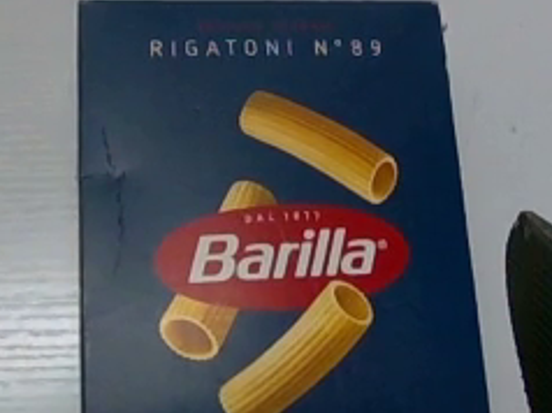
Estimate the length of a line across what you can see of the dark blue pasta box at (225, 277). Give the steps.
Real span ≈ 13.4 cm
Edges: (82, 293), (470, 252)
Apparent span = √((470 − 82)² + (293 − 252)²) = 390 px
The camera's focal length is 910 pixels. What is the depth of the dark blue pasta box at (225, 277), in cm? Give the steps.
Depth = focal length × real span / apparent span = 910 × 13.4 / 390 = 31.3 cm
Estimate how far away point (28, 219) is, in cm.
37.3
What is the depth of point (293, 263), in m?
0.308
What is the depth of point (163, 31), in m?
0.326
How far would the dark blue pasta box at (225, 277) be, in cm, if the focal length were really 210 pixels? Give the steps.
Depth = focal length × real span / apparent span = 210 × 13.4 / 390 = 7.2 cm
